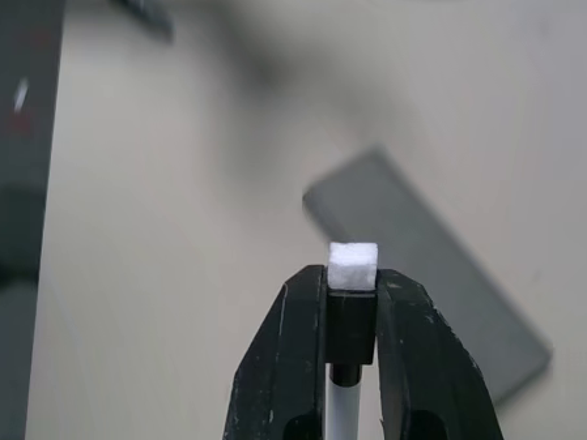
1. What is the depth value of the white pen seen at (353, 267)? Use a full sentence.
From where the picture was taken, the white pen seen at (353, 267) is about 4.7 in away.
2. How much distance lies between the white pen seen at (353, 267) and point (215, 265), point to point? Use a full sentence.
A string stretched from the white pen seen at (353, 267) to point (215, 265) would measure 7.5 in.
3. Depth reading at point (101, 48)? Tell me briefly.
The depth at point (101, 48) is 14.7 in.
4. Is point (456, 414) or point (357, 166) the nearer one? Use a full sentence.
The nearer to the camera, of point (456, 414) and point (357, 166), is point (456, 414).
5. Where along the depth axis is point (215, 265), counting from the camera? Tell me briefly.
The range from the camera to point (215, 265) is 11.8 in.
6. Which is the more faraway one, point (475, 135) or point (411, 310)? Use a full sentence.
Of point (475, 135) and point (411, 310), the one with the larger depth is point (475, 135).
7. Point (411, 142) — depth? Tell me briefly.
The z-distance from the camera to point (411, 142) is 13.2 in.
